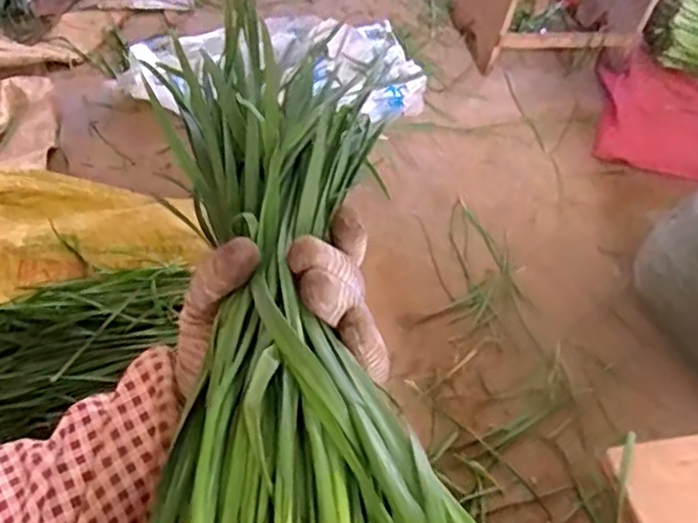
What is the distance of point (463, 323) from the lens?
1143mm

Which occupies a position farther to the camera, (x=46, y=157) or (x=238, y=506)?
(x=46, y=157)

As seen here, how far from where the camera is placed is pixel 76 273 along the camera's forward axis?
1.05 metres

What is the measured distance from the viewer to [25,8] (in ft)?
5.12

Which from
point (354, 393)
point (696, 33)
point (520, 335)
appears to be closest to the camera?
point (354, 393)

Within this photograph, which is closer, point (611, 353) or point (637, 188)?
point (611, 353)

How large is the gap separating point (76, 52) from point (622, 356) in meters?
1.27

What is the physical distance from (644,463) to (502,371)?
497 mm

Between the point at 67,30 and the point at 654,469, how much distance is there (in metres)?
1.49

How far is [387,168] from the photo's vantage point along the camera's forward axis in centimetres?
138.9

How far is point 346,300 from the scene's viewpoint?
12.24 inches

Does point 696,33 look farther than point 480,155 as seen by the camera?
Yes

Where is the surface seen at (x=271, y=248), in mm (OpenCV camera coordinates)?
(-38, -6, 322)

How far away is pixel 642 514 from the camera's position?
559mm

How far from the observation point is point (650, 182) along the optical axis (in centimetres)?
150.2

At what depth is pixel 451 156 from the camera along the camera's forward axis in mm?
1460

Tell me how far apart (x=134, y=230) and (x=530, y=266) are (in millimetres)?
693

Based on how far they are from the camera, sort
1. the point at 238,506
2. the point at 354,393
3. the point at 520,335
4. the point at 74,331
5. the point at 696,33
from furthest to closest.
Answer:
1. the point at 696,33
2. the point at 520,335
3. the point at 74,331
4. the point at 354,393
5. the point at 238,506

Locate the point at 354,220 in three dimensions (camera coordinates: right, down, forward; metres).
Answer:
(0.001, -0.020, 0.337)

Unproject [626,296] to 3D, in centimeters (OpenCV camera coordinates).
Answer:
(46.0, 5.9, 125.1)

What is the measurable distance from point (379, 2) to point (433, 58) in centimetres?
39.0

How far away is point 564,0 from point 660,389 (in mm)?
1270

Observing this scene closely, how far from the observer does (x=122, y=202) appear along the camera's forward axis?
1146 mm
